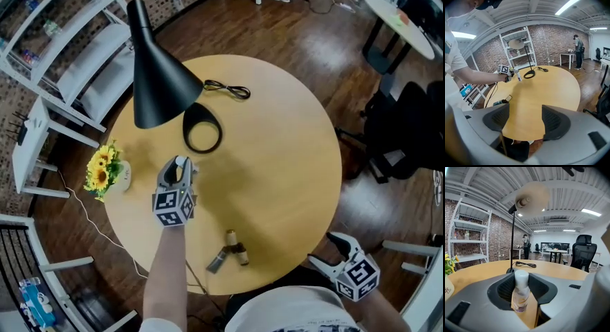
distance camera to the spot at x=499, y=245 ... 2.12 m
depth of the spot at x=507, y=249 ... 2.66 m
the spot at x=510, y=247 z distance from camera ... 2.88 m
